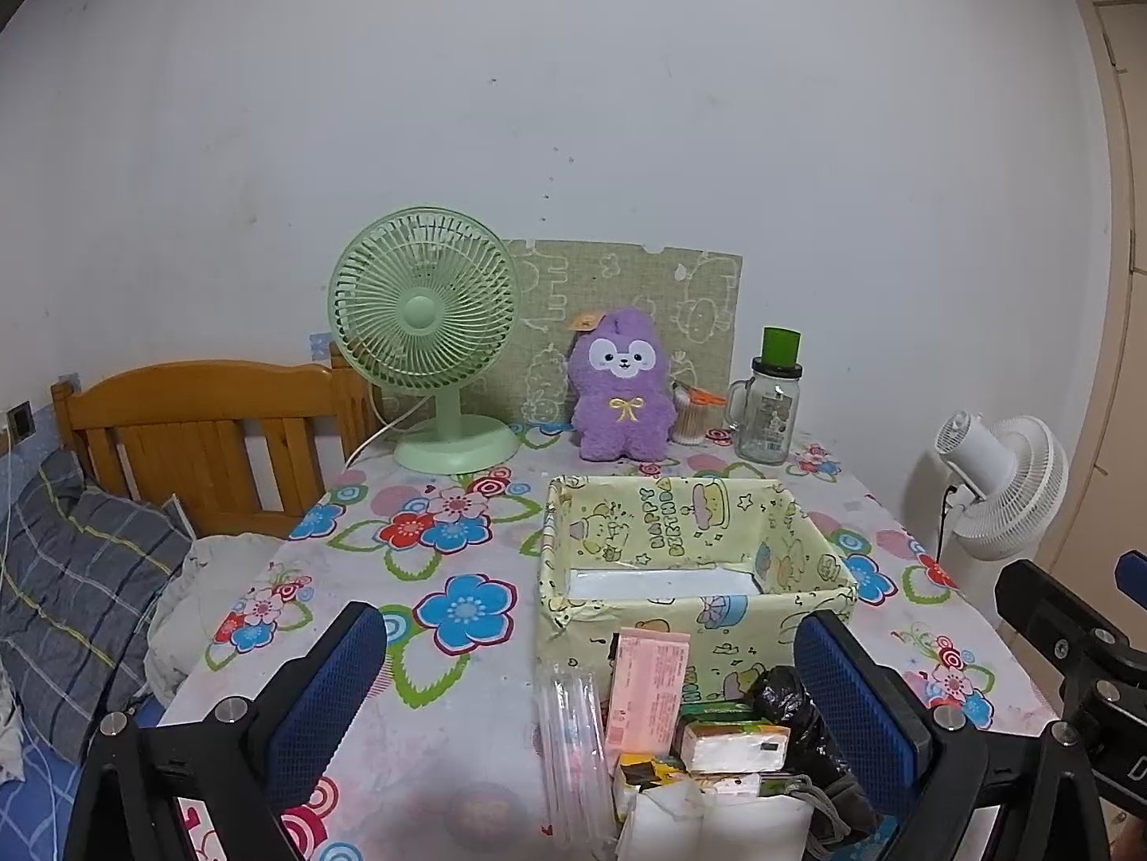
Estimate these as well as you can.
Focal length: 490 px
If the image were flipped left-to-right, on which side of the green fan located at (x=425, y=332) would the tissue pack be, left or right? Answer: Left
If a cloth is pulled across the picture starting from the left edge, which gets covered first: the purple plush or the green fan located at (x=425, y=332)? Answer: The green fan
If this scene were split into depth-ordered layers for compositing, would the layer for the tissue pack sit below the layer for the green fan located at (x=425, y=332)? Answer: No
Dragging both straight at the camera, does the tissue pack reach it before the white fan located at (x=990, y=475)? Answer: Yes
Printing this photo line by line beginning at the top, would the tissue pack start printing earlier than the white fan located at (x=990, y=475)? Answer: No
